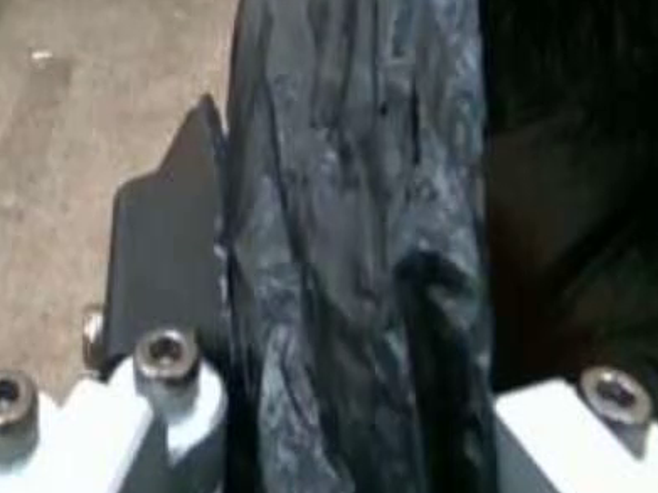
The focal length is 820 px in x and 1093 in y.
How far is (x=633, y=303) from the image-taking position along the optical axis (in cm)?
22.5

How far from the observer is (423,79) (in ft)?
0.336

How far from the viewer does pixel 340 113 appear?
0.106 metres

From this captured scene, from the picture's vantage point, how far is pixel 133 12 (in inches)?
36.39

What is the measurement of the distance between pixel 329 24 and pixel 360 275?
0.093 feet

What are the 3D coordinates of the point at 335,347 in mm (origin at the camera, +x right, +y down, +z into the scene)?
(0, 9, 99)

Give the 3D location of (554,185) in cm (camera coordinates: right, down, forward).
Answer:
(5.4, -1.2, 21.7)

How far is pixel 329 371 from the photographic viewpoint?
10.0 cm

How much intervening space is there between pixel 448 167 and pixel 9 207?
0.665 m

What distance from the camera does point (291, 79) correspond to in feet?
0.369

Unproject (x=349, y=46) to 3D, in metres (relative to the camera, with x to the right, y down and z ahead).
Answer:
(0.002, -0.020, 0.108)

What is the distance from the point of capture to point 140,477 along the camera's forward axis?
0.298 feet

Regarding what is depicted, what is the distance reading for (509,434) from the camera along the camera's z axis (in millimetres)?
97

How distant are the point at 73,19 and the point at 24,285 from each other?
1.143ft

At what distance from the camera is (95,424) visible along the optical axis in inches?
3.60

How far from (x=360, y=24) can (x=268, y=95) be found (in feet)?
0.049
